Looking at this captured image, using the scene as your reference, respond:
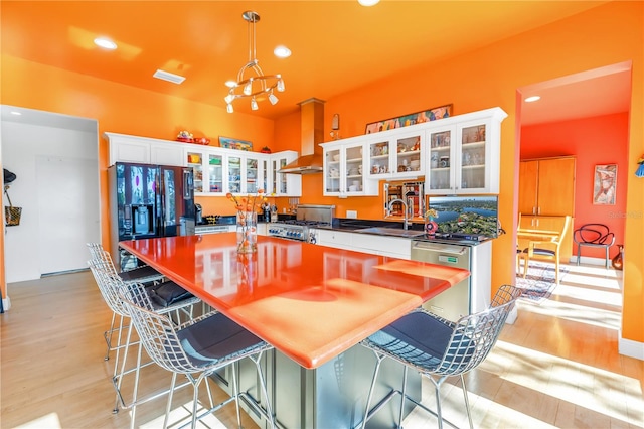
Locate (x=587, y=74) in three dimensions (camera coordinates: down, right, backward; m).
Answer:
(-1.27, 2.40, -2.62)

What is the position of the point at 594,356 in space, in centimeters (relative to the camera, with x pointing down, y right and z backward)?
(116, 222, -236)

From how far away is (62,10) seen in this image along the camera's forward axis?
101 inches

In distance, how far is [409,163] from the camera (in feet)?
11.8

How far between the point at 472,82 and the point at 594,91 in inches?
96.2

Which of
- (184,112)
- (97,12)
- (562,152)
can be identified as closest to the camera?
(97,12)

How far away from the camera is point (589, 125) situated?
18.0ft

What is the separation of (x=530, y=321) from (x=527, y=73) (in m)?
2.55

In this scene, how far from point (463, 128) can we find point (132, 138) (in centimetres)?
424

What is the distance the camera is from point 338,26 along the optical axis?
8.99ft

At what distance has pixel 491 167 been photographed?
292 centimetres

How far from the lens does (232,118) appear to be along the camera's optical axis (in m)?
5.35

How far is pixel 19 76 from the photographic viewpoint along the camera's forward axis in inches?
137

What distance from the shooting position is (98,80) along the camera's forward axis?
3.98 metres

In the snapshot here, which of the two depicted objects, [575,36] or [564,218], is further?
[564,218]

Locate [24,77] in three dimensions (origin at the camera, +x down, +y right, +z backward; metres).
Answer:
(-1.67, -3.61, -3.51)

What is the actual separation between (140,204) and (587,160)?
25.3 feet

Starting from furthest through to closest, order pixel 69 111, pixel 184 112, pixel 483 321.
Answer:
1. pixel 184 112
2. pixel 69 111
3. pixel 483 321

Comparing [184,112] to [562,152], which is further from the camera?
[562,152]

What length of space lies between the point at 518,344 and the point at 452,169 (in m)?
1.77

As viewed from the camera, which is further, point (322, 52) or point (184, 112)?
point (184, 112)

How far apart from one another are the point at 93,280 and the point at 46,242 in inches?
44.5

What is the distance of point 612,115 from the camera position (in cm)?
523
